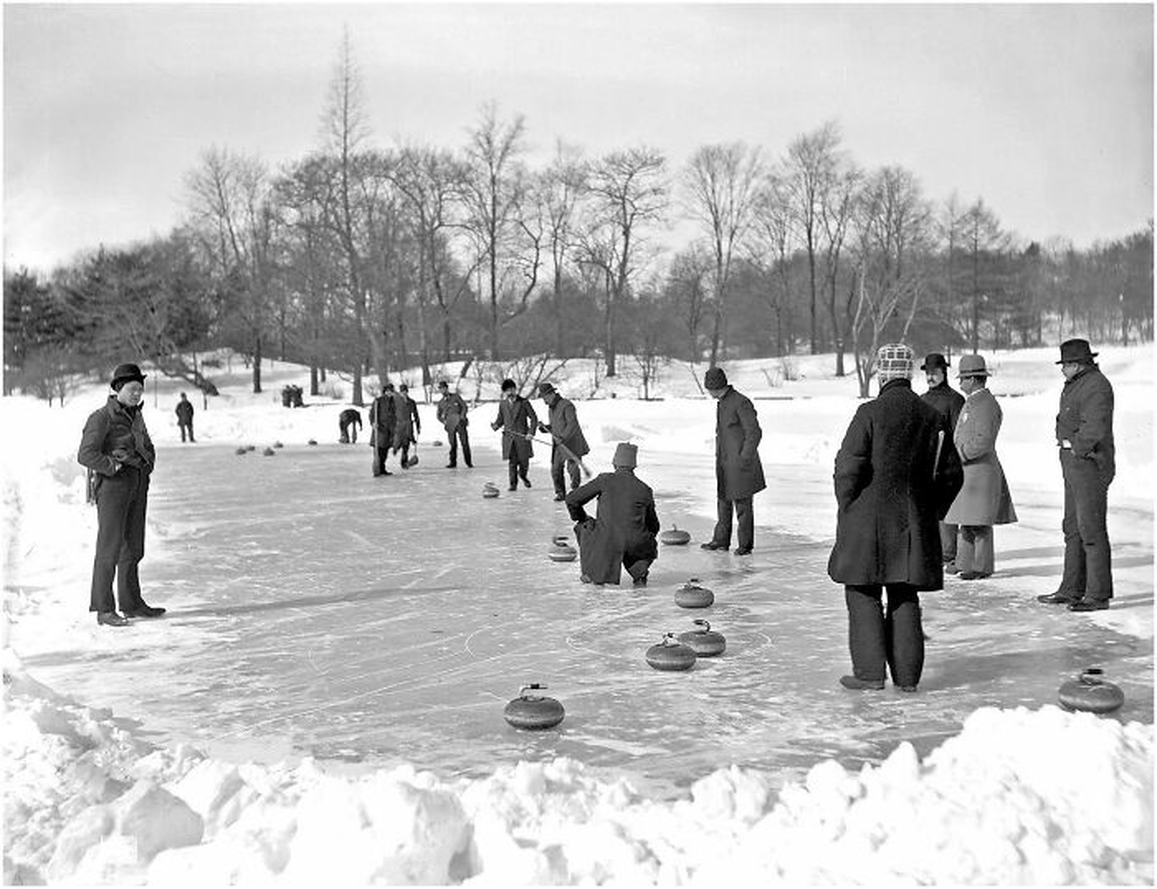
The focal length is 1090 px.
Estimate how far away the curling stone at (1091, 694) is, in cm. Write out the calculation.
Opposite edges: (1058, 692), (1123, 692)
True size ~ 28.0 cm
Size in pixels = 1123 - 1058 = 65 px
Distance = focal length * true size / size in pixels = 1090 * 28.0 / 65 = 469.5 cm
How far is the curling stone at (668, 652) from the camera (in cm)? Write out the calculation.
Opposite edges: (645, 656), (696, 656)
True size ~ 25.7 cm
Size in pixels = 696 - 645 = 51 px
Distance = focal length * true size / size in pixels = 1090 * 25.7 / 51 = 549.3 cm
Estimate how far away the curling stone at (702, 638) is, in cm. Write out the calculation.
Opposite edges: (692, 623), (725, 652)
True size ~ 23.0 cm
Size in pixels = sqrt((725 - 692)**2 + (652 - 623)**2) = 44 px
Distance = focal length * true size / size in pixels = 1090 * 23.0 / 44 = 569.8 cm
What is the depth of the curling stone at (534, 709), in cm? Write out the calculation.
Opposite edges: (503, 709), (565, 709)
True size ~ 25.4 cm
Size in pixels = 565 - 503 = 62 px
Distance = focal length * true size / size in pixels = 1090 * 25.4 / 62 = 446.5 cm
